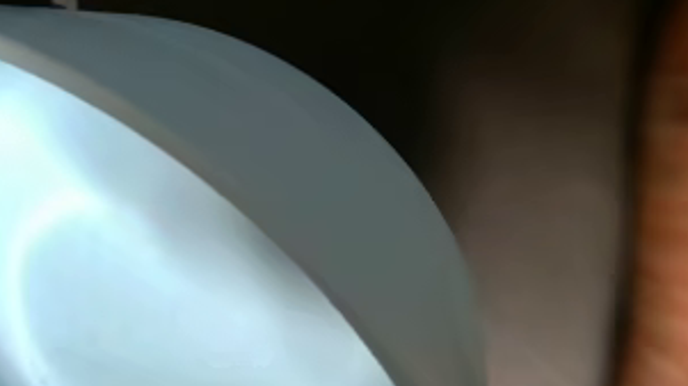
- What's the distance to pixel (x=1, y=161) from the camera position? (in centimeters) Digits only.
= 13.6
- distance pixel (x=666, y=309) and pixel (x=56, y=311)
(in centimeters) Digits only.
= 11.3
- how far pixel (x=549, y=327) from pixel (x=1, y=161)
(in centimeters) Digits only.
= 11.1
- How far into the scene is pixel (x=398, y=94), counting from the camera? (in centimeters) Digits only.
= 15.6
- Need depth of pixel (x=549, y=327) from the camera. (in centimeters) Digits only.
= 16.0
- Distance from pixel (x=234, y=343) to pixel (x=634, y=172)? (in centimeters) Digits only.
= 8.7
